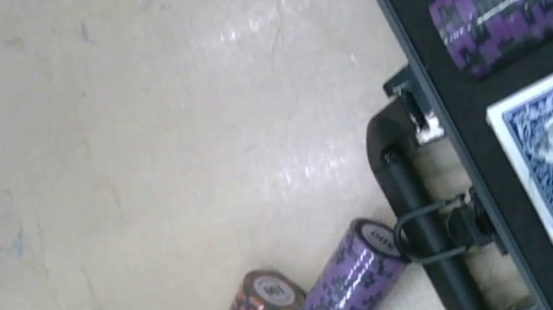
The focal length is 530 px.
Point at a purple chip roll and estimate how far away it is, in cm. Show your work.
Position in the image: (362, 272)
Opposite edges: (324, 270), (379, 303)
Size in pixels = sqrt((379 - 324)^2 + (303 - 270)^2) = 64 px
Real size: about 3.4 cm
Depth = focal length * real size / size in pixels = 530 * 3.4 / 64 = 28.2 cm
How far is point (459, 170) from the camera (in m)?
0.288
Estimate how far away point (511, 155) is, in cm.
21.8
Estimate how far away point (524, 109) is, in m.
0.213
